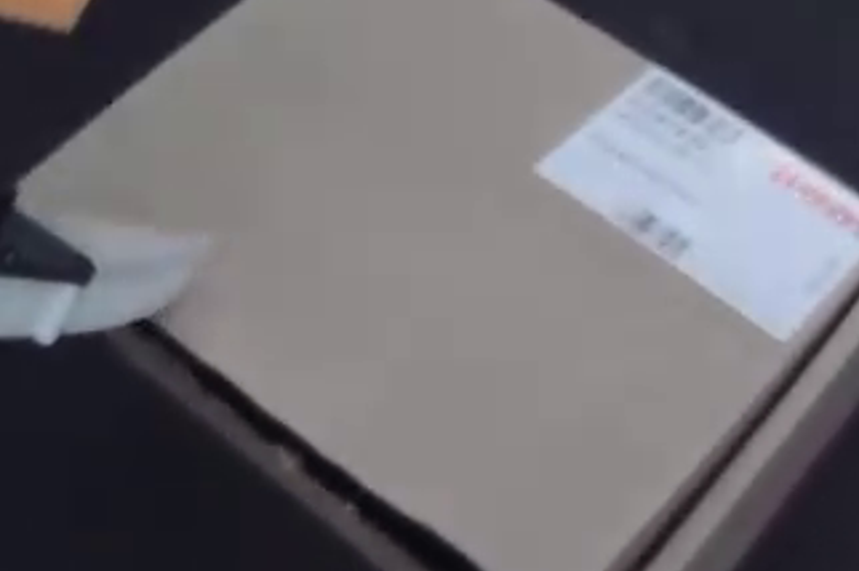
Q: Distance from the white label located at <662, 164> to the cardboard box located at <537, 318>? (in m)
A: 0.047 metres.
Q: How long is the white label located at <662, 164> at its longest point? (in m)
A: 0.067 metres.
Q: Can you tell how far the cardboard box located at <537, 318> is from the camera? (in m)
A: 0.309 metres.
